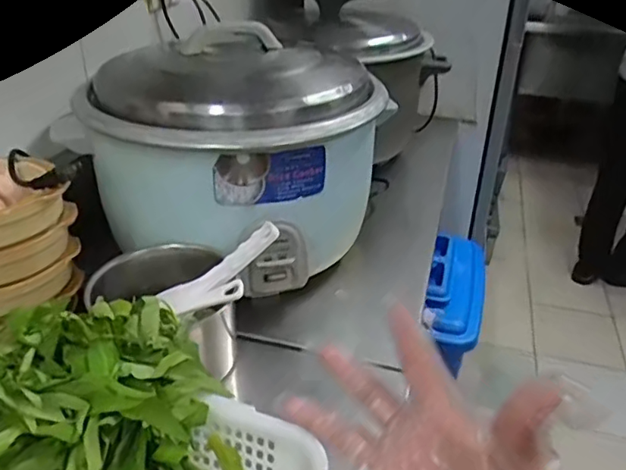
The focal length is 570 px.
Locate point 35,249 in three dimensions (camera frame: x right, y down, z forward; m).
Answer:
(-0.309, 0.016, 0.630)

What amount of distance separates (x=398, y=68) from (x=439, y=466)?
112.9 cm

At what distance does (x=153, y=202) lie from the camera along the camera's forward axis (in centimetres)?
72.3

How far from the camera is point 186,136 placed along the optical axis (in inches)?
27.13

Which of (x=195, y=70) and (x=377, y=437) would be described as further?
(x=195, y=70)

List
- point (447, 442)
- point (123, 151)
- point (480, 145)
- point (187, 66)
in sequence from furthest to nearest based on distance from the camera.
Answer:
point (480, 145), point (187, 66), point (123, 151), point (447, 442)

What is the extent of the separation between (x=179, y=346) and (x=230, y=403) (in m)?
0.074

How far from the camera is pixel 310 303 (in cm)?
84.2

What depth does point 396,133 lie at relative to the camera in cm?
140.9

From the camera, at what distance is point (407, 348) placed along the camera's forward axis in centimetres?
33.2

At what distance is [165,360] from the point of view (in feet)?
1.590

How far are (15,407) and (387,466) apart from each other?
0.282 m

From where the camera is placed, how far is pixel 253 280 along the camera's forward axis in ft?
2.500

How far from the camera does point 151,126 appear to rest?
2.278 feet

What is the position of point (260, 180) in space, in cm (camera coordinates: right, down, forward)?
(-6.6, -6.9, 70.8)

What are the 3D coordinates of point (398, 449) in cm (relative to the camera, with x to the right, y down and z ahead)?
(4.7, 11.8, 31.0)

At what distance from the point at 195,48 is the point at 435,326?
2.649 ft

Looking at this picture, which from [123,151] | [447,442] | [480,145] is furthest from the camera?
[480,145]

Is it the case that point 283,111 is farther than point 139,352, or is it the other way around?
point 283,111

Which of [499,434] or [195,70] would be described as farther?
[195,70]

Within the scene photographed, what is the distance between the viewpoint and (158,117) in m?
0.727

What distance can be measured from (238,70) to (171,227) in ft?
0.944

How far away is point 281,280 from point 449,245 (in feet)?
2.700
